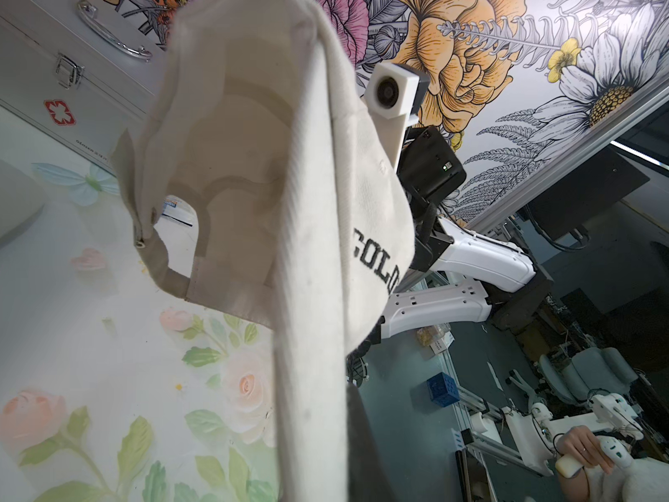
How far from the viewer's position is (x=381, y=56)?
543 mm

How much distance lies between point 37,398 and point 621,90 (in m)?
1.029

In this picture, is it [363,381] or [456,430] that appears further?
[456,430]

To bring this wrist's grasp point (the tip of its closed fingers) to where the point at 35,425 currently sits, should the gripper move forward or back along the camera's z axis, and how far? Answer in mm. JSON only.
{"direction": "forward", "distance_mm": 179}

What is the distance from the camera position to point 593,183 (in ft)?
2.153

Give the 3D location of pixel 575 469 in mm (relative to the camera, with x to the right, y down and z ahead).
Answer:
(597, 504, 694)

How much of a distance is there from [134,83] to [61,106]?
4.76 inches

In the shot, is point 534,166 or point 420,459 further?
point 534,166

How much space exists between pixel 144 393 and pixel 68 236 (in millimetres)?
223

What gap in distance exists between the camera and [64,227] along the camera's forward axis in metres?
0.388

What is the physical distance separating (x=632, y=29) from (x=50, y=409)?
1017mm

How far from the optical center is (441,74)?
55.6 centimetres

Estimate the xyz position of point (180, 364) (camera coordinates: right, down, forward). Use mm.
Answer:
(-205, 142, 387)

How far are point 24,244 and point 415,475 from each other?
698 mm

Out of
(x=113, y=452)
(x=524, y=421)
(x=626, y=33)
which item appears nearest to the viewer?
(x=113, y=452)

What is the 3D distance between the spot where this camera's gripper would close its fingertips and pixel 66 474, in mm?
336

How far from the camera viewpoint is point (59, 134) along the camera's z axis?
444mm

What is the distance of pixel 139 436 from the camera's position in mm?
320

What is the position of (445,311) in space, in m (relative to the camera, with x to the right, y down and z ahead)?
(0.195, 0.098, 0.492)

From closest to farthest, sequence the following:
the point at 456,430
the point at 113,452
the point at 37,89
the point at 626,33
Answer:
the point at 113,452
the point at 37,89
the point at 626,33
the point at 456,430

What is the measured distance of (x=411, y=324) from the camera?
50.0 centimetres

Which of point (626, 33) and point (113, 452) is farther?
point (626, 33)

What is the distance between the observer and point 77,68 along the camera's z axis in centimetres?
38.9

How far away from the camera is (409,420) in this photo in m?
0.628

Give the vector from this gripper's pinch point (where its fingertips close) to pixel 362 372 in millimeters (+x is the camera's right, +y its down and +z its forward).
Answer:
(57, 192, 504)

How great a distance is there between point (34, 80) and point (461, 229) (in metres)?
0.643

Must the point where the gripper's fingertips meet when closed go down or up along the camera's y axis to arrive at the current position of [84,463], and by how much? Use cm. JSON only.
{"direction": "down", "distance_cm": 14.3}
